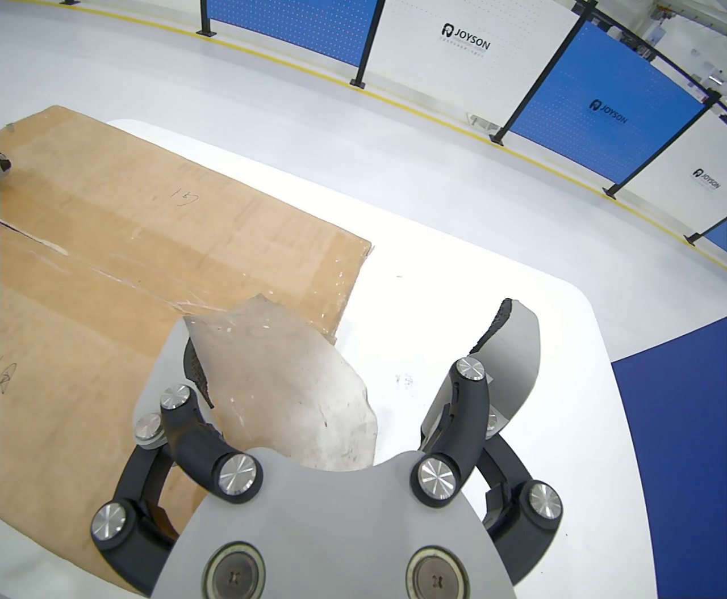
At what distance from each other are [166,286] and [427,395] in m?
0.310

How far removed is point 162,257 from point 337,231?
12.5cm

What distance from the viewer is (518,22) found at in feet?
6.164

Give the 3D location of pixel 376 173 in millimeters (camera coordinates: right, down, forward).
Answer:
(217, -777, 1733)

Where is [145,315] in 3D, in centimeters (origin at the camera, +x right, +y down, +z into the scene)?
(-11.7, 1.2, 16.4)

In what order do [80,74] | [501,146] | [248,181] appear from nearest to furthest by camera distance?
[248,181] → [80,74] → [501,146]

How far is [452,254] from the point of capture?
501mm

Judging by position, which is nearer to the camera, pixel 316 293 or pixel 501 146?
pixel 316 293

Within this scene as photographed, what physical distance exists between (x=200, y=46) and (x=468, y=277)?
9.273ft

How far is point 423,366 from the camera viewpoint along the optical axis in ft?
1.204

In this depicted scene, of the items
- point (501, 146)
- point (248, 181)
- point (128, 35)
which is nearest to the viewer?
point (248, 181)

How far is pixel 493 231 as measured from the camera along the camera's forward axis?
69.23 inches

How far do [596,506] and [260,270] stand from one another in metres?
0.517

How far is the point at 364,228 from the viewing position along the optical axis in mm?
472

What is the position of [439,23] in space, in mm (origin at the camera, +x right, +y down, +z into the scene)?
(790, -2156, 1982)

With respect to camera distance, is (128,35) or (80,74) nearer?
(80,74)

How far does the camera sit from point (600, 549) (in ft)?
0.969

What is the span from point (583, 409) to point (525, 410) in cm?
12.6

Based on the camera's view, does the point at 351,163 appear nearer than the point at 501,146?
Yes

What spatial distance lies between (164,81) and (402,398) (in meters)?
2.349

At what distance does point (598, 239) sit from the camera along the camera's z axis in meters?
2.147

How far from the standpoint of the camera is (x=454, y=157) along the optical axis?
2.142 meters

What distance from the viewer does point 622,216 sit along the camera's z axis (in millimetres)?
2561
